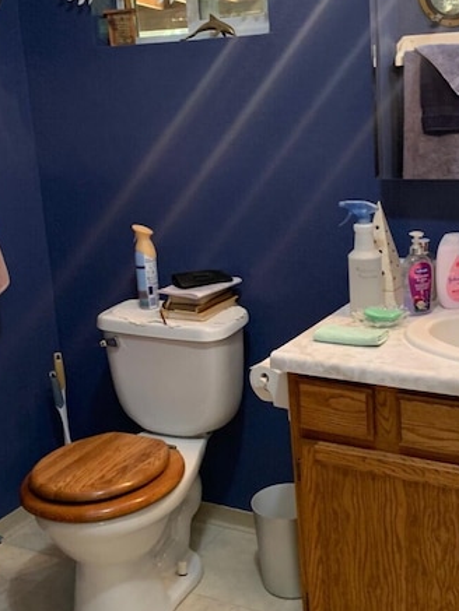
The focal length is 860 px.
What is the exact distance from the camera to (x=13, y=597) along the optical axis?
2.52m

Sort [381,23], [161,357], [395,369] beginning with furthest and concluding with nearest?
[161,357]
[381,23]
[395,369]

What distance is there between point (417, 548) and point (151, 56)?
1.52 meters

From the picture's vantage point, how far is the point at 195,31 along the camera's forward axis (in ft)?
7.79

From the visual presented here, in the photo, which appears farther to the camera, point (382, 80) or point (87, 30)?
point (87, 30)

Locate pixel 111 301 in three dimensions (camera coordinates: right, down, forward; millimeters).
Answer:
(-379, -16, 2767)

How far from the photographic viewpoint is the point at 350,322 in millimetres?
2026

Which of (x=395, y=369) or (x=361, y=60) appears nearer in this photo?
(x=395, y=369)

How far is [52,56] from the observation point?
2.63 m

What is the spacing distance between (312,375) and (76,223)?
48.1 inches

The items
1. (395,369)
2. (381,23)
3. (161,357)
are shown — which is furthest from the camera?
(161,357)

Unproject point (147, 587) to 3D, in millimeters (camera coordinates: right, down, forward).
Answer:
(-212, 735, 2310)

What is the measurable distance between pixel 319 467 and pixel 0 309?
1.27 meters

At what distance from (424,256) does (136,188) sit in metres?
0.98

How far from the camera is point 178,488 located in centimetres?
224

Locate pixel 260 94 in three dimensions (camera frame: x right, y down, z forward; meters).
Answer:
(0.09, -0.58, 2.31)

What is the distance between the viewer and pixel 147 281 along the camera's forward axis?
249 centimetres

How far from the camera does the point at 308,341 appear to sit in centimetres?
191

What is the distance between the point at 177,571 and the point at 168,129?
127 centimetres

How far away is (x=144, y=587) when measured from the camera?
90.7 inches

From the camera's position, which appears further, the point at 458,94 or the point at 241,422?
the point at 241,422

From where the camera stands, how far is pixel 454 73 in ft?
6.43

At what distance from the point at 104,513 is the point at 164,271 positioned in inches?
33.2
